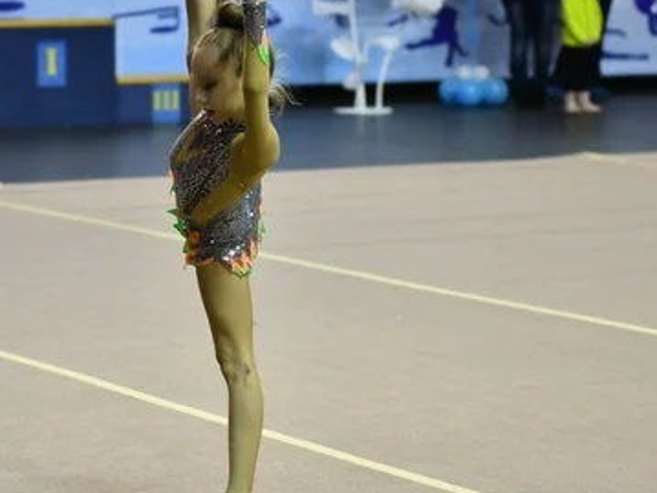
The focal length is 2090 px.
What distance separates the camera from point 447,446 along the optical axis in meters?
5.90

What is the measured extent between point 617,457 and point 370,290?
2928 millimetres

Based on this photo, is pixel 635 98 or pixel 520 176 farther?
pixel 635 98

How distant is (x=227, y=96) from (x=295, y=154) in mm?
9712

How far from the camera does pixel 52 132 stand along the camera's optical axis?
1610cm

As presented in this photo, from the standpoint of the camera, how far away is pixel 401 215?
36.3 feet

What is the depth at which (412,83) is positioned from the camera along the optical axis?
19.8 meters

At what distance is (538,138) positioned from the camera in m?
15.7

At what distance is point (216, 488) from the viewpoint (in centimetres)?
543

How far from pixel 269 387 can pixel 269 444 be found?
2.59 ft

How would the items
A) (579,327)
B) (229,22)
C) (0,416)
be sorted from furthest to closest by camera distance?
(579,327) > (0,416) > (229,22)

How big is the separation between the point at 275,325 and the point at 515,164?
20.0 ft

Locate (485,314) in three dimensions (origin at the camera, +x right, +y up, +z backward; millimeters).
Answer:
(604, -260, -8069)

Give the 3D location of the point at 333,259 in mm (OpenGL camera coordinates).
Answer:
(25, -58, -9496)

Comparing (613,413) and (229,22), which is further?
(613,413)

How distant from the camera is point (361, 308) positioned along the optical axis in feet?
26.9

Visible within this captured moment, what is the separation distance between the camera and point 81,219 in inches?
428

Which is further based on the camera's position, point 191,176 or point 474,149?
point 474,149

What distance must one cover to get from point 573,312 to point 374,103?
11.5m

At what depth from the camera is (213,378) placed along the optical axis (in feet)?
22.5

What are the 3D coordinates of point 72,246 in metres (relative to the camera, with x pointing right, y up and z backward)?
(-1.21, 0.00, -9.87)

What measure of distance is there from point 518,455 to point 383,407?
0.71 metres

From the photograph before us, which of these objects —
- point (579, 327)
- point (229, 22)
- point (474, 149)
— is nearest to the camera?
point (229, 22)
